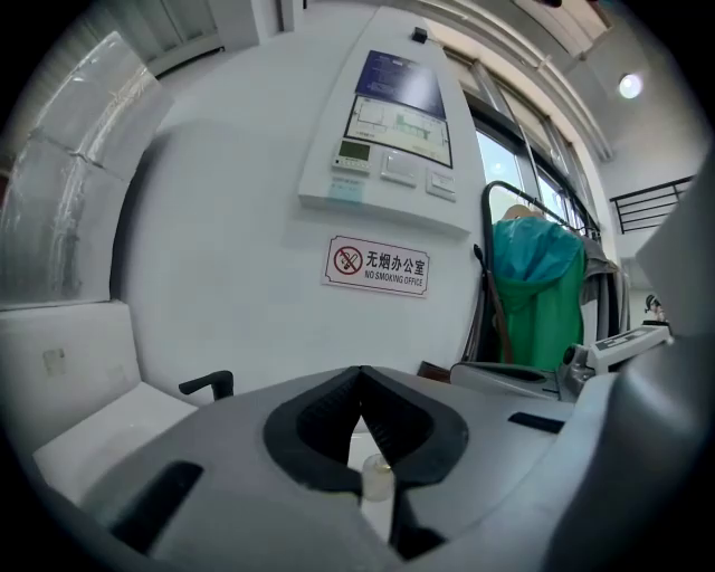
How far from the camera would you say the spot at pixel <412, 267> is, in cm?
39.5
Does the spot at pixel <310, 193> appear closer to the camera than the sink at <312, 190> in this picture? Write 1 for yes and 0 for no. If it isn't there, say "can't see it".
can't see it
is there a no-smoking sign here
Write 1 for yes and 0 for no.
1
